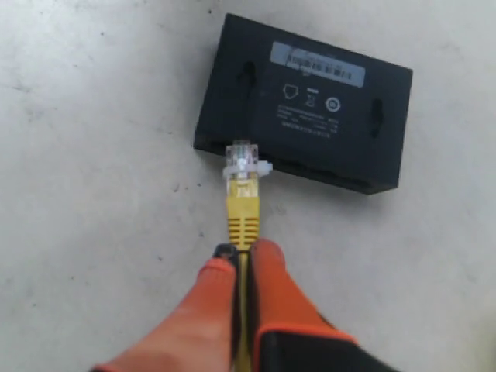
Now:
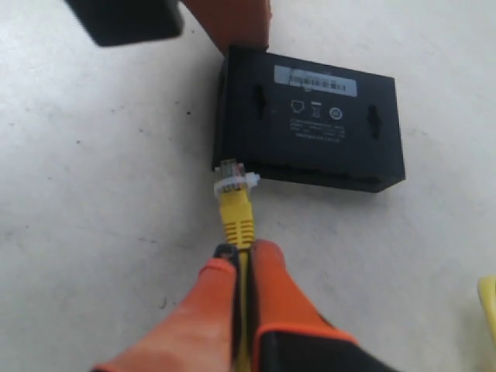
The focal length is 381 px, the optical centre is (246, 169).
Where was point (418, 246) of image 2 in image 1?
[433, 160]
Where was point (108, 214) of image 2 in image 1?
[129, 104]
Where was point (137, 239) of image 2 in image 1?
[155, 129]
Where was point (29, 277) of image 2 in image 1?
[58, 153]
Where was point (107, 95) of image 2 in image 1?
out of view
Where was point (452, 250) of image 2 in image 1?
[469, 166]
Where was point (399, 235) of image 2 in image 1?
[414, 148]
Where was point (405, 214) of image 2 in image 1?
[424, 127]
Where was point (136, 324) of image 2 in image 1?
[152, 202]
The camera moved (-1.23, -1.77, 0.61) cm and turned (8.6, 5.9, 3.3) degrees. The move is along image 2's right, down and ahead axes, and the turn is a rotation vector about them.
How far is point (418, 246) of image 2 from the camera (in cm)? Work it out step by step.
Match in image 1: (433, 160)
Lens distortion: small
With the camera's turn undone = (433, 160) rotated by (-8.6, -5.9, -3.3) degrees = (388, 207)
Disparity in y = 207 - 246 = -39 px
Pixels from centre = 207 - 169 = 38 px
Depth = (focal length × move down - pixels from centre × move ahead) / disparity = (381 × (-1.77) - 38 × 0.61) / (-39) = (-674.37 - 23.18) / (-39) = -697.55 / (-39) = 17.9 cm
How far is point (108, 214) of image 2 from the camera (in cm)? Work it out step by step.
Match in image 1: (129, 104)
Lens distortion: small
With the camera's turn undone = (129, 104) rotated by (-8.6, -5.9, -3.3) degrees = (84, 169)
Disparity in y = 169 - 214 = -45 px
Pixels from centre = 169 - 169 = 0 px
Depth = (focal length × move down - pixels from centre × move ahead) / disparity = (381 × (-1.77) - 0 × 0.61) / (-45) = (-674.37 - 0) / (-45) = -674.37 / (-45) = 15.0 cm
